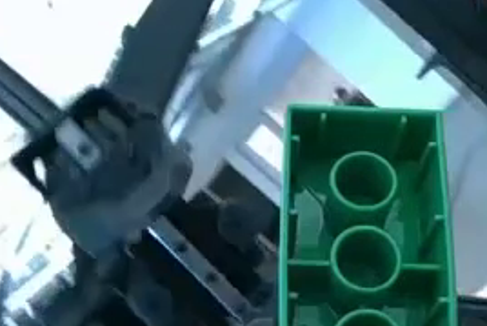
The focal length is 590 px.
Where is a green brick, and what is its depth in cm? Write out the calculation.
Position in the image: (367, 325)
Endpoints: (280, 275), (453, 275)
Apparent size = 453 - 280 = 173 px
True size ~ 3.2 cm
Distance = focal length * true size / apparent size = 590 * 3.2 / 173 = 10.9 cm
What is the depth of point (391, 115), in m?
0.120
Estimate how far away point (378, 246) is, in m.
0.113
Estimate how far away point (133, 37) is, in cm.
37.4
